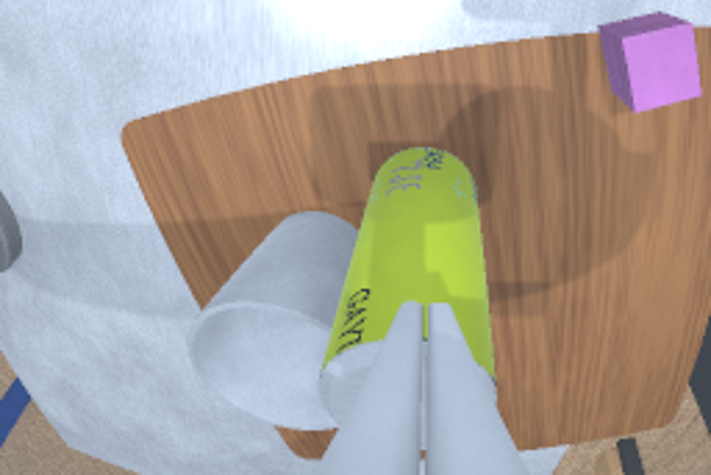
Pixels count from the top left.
approach-axis distance from the fingertips to the cube	0.096m.
the cube left or right of hand	Right.
fingertip distance (the can)	0.033m.
closest to claw, pixel 65,87 or the cup	The cup.
pixel 209,143 left/right of gripper	Left.
